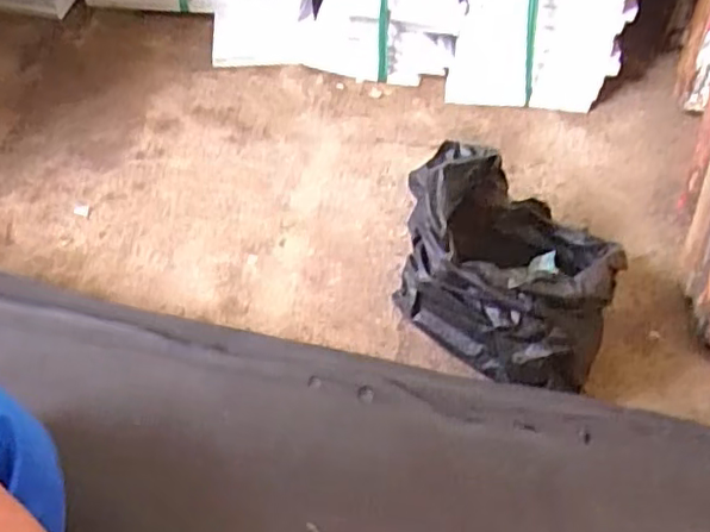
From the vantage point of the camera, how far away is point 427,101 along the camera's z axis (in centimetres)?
78.0

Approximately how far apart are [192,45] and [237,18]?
67mm

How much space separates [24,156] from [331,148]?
1.003 ft

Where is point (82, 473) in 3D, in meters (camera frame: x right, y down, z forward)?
(-0.179, 0.136, 0.483)

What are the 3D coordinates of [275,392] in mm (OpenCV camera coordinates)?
(-55, 87, 510)

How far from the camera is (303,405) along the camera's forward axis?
0.506 m

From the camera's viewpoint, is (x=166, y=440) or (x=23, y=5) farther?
(x=23, y=5)

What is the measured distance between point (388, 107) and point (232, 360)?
36.8 cm

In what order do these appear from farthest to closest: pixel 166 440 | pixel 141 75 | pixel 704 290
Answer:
pixel 141 75, pixel 704 290, pixel 166 440

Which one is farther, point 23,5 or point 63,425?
point 23,5

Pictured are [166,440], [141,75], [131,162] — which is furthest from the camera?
[141,75]

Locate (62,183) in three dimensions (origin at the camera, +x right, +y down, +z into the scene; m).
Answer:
(-0.284, -0.080, 0.719)

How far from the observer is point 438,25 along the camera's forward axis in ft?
2.449

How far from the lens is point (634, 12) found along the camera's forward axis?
2.342ft

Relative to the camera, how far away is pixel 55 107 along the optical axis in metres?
0.796

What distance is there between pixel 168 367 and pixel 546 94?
477mm

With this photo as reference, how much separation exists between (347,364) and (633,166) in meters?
0.383

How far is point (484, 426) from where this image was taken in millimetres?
492

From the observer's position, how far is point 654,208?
2.283 ft

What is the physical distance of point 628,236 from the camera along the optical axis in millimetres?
675

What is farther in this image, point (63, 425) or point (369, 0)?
point (369, 0)

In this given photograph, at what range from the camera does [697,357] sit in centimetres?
60.8

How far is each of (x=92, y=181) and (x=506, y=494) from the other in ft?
1.607
